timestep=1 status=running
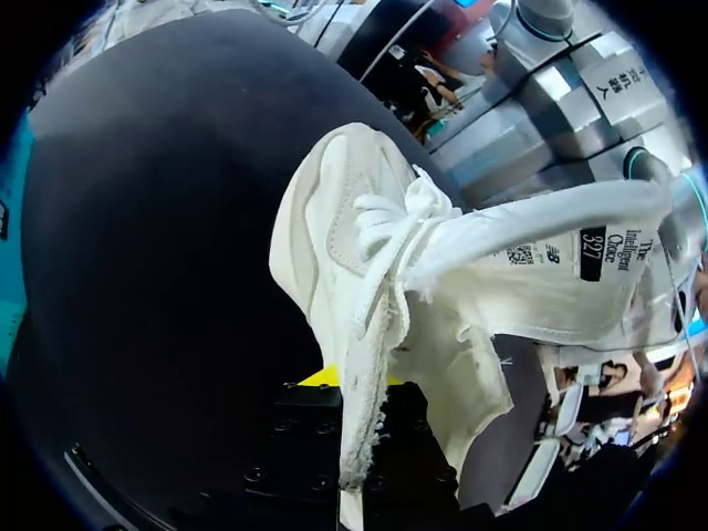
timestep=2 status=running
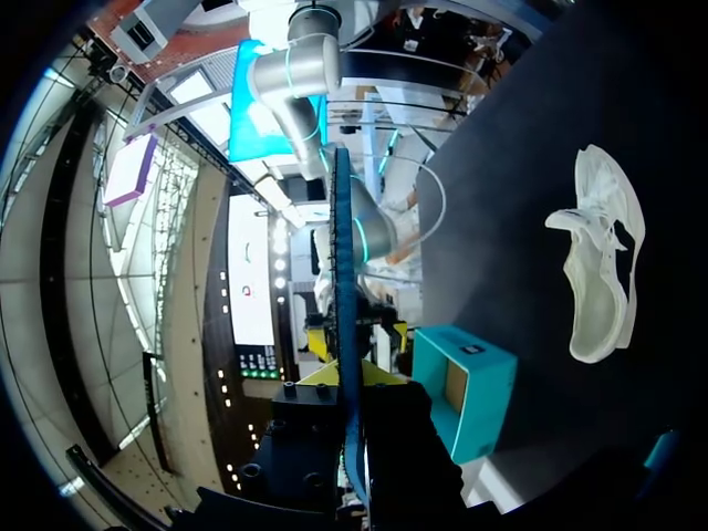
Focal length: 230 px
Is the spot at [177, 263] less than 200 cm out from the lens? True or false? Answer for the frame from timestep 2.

false

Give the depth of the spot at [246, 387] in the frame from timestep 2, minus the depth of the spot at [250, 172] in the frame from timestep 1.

653.4 cm

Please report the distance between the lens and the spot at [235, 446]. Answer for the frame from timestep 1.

14.7 cm

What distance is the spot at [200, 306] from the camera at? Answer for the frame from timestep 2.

501.9 cm

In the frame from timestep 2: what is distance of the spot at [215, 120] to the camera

258.8 cm

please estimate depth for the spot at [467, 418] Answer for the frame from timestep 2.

38.7 cm

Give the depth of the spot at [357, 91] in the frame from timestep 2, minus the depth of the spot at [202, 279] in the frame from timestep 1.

223.1 cm

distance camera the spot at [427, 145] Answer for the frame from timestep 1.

72.1 cm

